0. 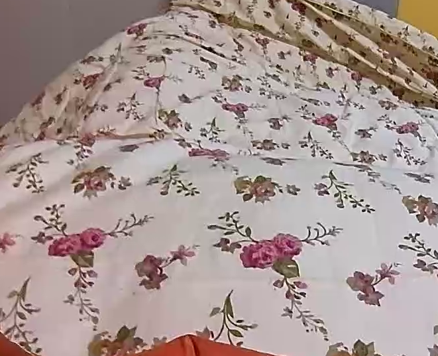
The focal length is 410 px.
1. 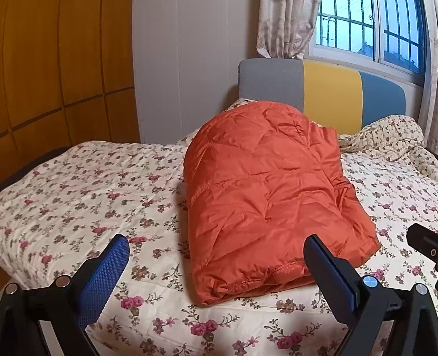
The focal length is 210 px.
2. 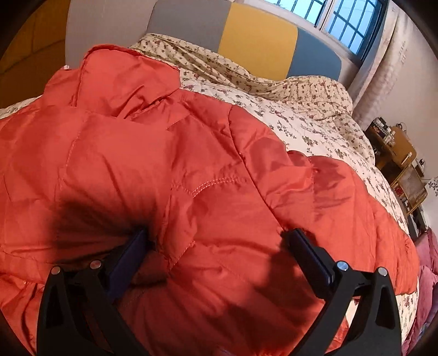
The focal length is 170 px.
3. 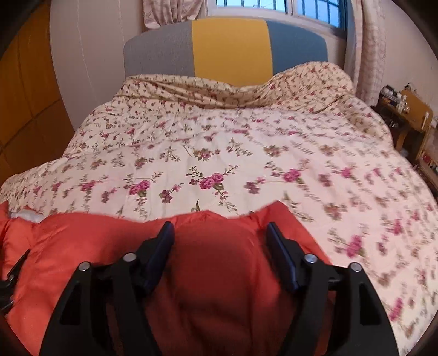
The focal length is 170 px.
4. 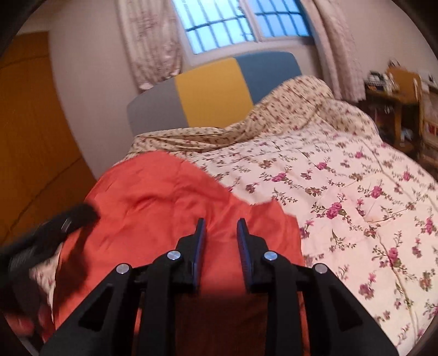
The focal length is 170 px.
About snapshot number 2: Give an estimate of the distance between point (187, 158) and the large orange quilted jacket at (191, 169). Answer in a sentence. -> Taking depth into account, point (187, 158) and the large orange quilted jacket at (191, 169) are 1.2 centimeters apart.
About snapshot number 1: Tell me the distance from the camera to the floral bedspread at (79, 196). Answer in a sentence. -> The range from the camera to the floral bedspread at (79, 196) is 44.2 centimeters.
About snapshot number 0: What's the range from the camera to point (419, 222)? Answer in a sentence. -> The z-distance from the camera to point (419, 222) is 21.4 centimeters.
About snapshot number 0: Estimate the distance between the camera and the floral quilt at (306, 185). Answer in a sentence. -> The distance between the lens and the floral quilt at (306, 185) is 24.1 centimeters.
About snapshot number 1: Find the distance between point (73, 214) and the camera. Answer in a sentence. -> The z-distance from the camera to point (73, 214) is 37.9 centimeters.
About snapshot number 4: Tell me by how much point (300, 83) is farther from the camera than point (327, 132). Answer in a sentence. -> The distance from the camera to point (300, 83) exceeds that to point (327, 132) by 27.1 centimeters.
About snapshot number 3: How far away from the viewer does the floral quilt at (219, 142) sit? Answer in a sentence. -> The z-distance from the camera to the floral quilt at (219, 142) is 25.3 centimeters.
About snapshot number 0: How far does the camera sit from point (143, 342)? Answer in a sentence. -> Looking through the camera, point (143, 342) is about 15.6 centimeters away.
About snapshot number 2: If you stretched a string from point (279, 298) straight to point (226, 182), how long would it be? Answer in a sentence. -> Measured in 3D, the distance from point (279, 298) to point (226, 182) is 9.0 centimeters.
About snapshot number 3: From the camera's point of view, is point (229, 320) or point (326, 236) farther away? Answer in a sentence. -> Depth comparison of point (326, 236) and point (229, 320): the farther is point (326, 236).
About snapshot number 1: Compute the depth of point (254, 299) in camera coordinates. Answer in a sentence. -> From the lens, point (254, 299) is about 23.3 centimeters away.
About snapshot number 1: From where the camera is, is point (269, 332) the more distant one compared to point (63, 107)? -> No
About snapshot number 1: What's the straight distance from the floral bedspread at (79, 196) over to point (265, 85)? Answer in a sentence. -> The floral bedspread at (79, 196) and point (265, 85) are 106.1 centimeters apart.
